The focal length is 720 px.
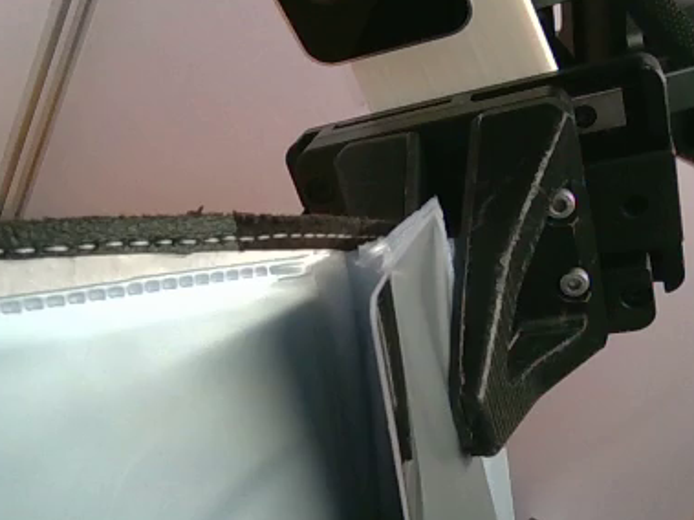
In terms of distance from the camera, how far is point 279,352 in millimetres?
92

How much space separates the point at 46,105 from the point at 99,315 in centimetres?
86.3

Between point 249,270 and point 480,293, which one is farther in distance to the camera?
point 480,293

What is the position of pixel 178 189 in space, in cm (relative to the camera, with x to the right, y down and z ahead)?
(-19.1, -7.9, 84.9)

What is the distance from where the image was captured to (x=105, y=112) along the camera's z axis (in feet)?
2.805

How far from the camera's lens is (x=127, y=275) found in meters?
0.078

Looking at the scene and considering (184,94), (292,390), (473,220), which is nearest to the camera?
(292,390)

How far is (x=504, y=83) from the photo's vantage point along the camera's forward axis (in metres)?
0.180

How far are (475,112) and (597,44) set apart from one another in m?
0.109

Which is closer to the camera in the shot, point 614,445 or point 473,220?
point 473,220

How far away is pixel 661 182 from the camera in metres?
0.180

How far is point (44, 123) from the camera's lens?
86.7cm

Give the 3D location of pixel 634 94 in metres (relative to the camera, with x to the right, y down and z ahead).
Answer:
(0.071, -0.041, 0.174)

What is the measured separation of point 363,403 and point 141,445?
3.5 centimetres

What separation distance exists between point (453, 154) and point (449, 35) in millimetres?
27

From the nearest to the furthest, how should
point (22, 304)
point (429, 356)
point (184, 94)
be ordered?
point (22, 304)
point (429, 356)
point (184, 94)

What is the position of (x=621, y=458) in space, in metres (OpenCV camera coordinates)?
(0.303, 0.219, 0.752)

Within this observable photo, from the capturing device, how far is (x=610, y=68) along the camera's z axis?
0.173 metres

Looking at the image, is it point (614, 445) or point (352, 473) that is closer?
point (352, 473)

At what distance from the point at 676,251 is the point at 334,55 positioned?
10.2 cm

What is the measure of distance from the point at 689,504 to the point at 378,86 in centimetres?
73.4

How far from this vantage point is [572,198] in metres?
0.162

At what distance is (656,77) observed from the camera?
17.0 centimetres
